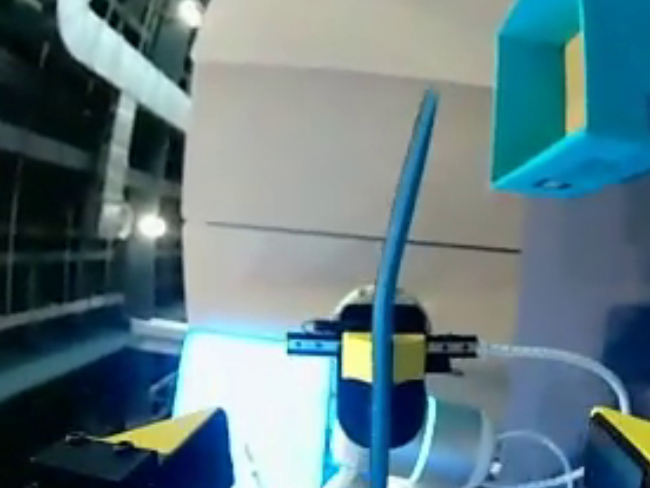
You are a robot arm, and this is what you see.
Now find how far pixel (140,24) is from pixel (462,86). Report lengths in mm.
5336 millimeters

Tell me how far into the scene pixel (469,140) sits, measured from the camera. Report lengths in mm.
1902 millimeters

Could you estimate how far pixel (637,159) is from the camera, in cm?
47.7 centimeters

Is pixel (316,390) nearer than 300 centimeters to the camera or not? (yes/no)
yes

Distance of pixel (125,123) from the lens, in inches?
227.2 inches

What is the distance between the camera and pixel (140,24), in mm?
5689 millimeters

